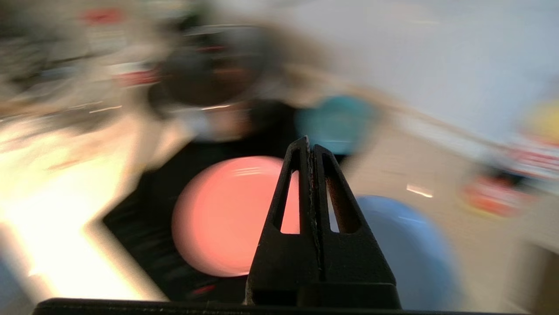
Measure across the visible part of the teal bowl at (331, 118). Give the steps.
Actual span ≈ 12.5 cm
Edge pixels: (313, 107), (364, 139)
Span in pixels = √((364 − 313)² + (139 − 107)²) = 60 px
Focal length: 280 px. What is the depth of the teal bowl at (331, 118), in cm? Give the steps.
Depth = focal length × actual span ÷ span in pixels = 280 × 12.5 ÷ 60 = 58.3 cm
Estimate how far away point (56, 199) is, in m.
0.55
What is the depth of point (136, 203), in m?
0.52
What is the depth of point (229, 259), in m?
0.43
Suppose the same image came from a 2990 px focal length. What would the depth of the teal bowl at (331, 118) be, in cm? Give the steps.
Depth = focal length × actual span ÷ span in pixels = 2990 × 12.5 ÷ 60 = 622.9 cm
